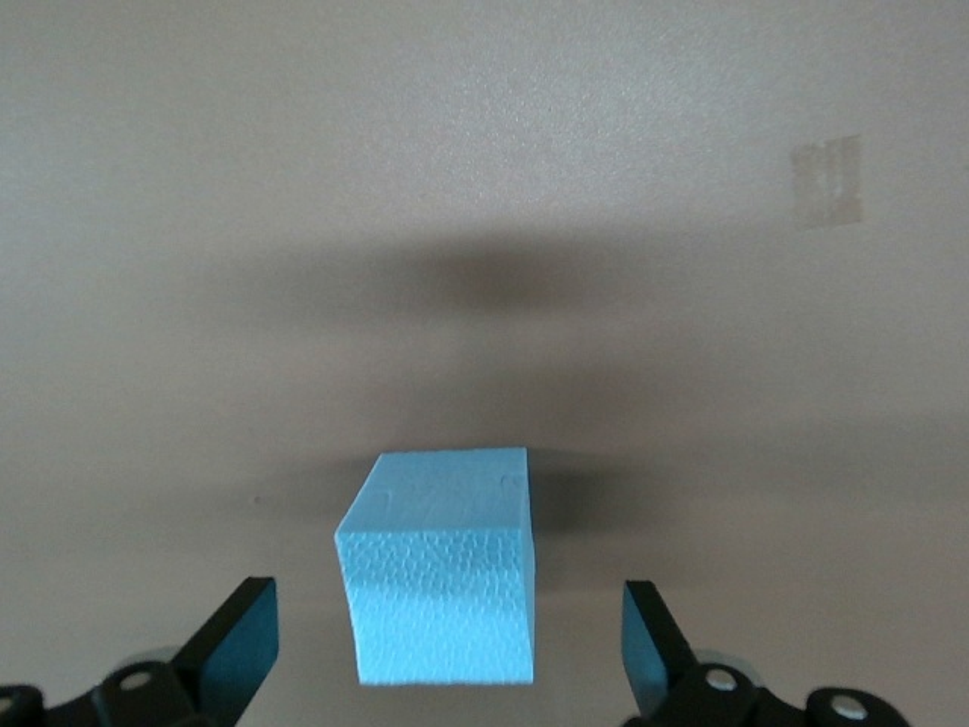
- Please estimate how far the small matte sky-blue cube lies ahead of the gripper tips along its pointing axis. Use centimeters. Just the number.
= 1.8
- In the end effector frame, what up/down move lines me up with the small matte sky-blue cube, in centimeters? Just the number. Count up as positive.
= +0.4
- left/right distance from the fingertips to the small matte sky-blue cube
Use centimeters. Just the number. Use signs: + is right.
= -0.6
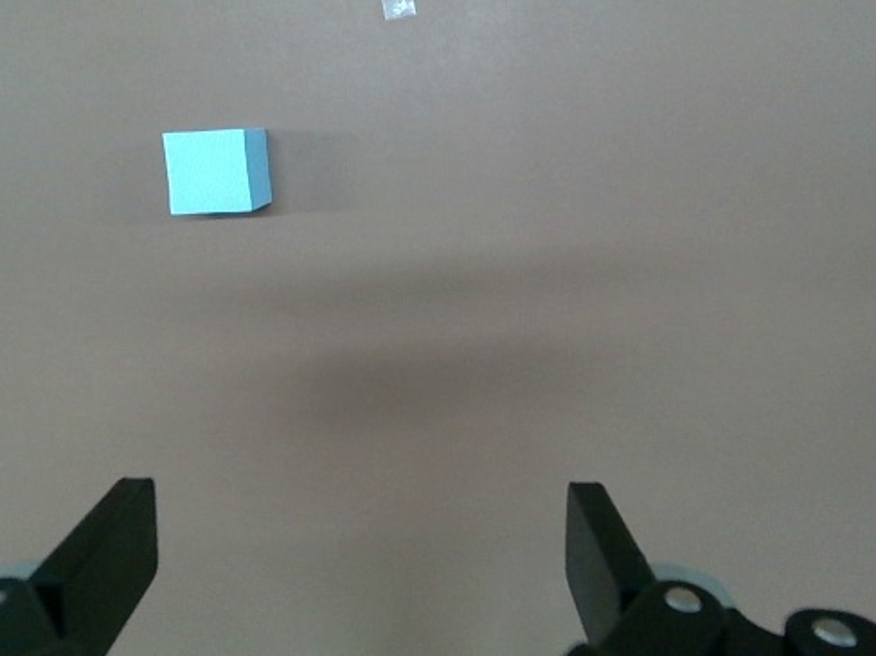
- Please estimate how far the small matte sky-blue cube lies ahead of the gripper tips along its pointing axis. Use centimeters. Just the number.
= 34.6
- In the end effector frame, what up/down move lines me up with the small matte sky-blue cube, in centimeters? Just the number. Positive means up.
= +7.7
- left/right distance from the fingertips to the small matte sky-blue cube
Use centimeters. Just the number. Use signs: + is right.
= -12.9
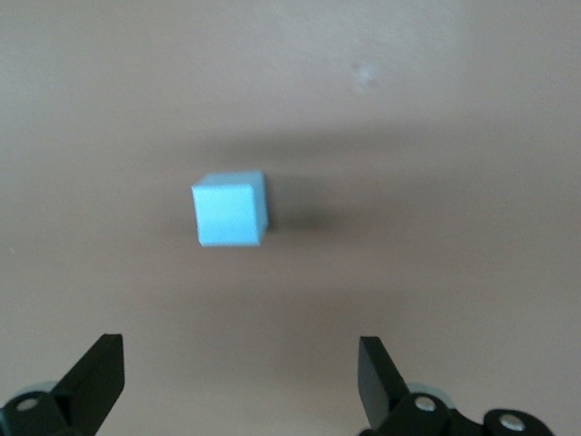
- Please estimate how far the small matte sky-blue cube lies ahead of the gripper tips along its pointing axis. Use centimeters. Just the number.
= 23.2
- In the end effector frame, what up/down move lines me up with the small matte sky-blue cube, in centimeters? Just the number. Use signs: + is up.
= +3.6
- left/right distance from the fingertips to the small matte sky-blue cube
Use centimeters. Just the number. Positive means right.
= -2.8
